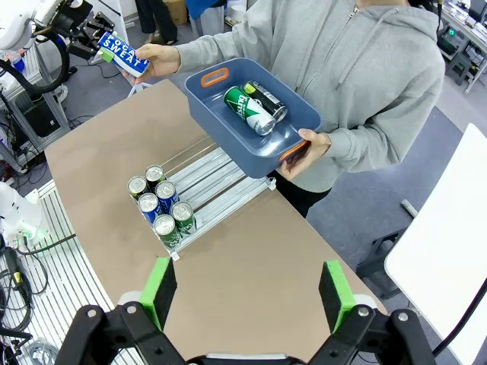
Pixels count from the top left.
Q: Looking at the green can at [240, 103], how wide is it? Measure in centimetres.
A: 5.0 cm.
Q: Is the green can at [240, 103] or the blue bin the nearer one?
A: The blue bin.
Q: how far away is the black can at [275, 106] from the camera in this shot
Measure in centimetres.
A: 60.0 cm.
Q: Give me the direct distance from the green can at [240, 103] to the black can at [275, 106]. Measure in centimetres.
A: 7.8 cm.
